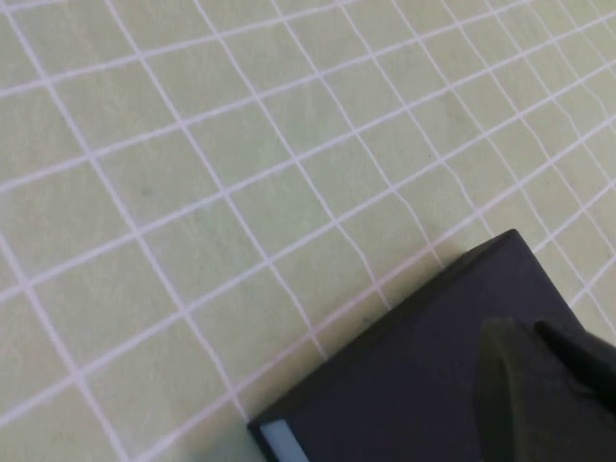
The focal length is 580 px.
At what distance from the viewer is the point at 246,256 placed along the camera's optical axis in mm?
268

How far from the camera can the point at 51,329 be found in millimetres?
220

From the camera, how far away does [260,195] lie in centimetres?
28.4

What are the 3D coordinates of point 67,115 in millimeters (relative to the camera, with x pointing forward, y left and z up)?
(255, 103, 54)

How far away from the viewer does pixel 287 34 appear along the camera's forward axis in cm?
33.2

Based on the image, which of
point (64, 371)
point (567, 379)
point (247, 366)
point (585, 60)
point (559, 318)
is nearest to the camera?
point (567, 379)

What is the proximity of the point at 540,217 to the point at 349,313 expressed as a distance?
6.46 inches

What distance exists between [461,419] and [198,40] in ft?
0.724

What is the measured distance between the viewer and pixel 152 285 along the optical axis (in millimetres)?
243

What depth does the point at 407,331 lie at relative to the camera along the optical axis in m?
0.236

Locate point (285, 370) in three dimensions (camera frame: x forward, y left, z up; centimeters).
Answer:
(25.5, 0.8, -5.8)

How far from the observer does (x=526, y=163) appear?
0.386 m

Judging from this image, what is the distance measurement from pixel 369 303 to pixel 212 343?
0.278 ft

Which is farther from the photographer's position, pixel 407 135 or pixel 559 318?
pixel 407 135

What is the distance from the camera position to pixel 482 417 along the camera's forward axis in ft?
0.356

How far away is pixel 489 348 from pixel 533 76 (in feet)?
1.227

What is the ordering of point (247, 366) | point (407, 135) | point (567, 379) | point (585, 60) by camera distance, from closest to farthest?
point (567, 379), point (247, 366), point (407, 135), point (585, 60)

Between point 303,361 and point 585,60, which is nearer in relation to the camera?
point 303,361

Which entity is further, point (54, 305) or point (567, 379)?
point (54, 305)

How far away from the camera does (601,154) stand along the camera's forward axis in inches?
16.95

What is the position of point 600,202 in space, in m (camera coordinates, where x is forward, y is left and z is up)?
(0.407, -0.205, 0.025)

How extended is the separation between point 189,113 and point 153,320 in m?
0.105

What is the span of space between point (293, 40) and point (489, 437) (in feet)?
0.904
